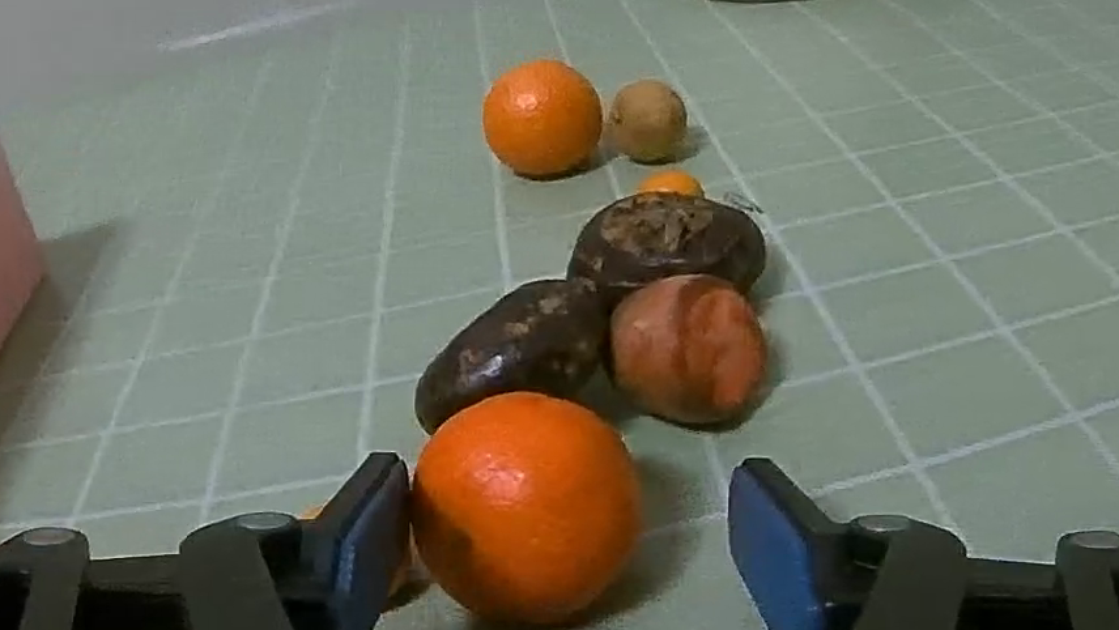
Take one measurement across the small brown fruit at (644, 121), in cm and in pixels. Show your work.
Physical span ≈ 2.6 cm
Opposite edges: (609, 127), (686, 116)
Span in pixels = √((686 − 609)² + (127 − 116)²) = 78 px
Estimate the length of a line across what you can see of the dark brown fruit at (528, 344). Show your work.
Physical span ≈ 3.8 cm
Opposite edges: (425, 370), (606, 326)
Span in pixels = √((606 − 425)² + (370 − 326)²) = 186 px
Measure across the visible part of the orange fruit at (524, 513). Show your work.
Physical span ≈ 3.8 cm
Opposite edges: (514, 621), (537, 393)
Span in pixels = √((537 − 514)² + (621 − 393)²) = 229 px
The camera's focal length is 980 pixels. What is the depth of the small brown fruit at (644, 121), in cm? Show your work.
Depth = focal length × physical span ÷ span in pixels = 980 × 2.6 ÷ 78 = 32.7 cm
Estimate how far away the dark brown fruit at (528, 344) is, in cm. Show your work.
Depth = focal length × physical span ÷ span in pixels = 980 × 3.8 ÷ 186 = 20.0 cm
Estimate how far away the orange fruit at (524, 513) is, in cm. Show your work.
Depth = focal length × physical span ÷ span in pixels = 980 × 3.8 ÷ 229 = 16.3 cm
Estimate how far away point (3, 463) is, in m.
0.235
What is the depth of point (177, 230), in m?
0.350
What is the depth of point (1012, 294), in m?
0.225
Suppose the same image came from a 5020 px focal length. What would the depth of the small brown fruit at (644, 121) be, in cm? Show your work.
Depth = focal length × physical span ÷ span in pixels = 5020 × 2.6 ÷ 78 = 167.3 cm
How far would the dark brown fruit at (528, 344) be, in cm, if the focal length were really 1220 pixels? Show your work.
Depth = focal length × physical span ÷ span in pixels = 1220 × 3.8 ÷ 186 = 24.9 cm
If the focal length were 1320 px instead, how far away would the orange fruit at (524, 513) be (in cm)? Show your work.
Depth = focal length × physical span ÷ span in pixels = 1320 × 3.8 ÷ 229 = 21.9 cm
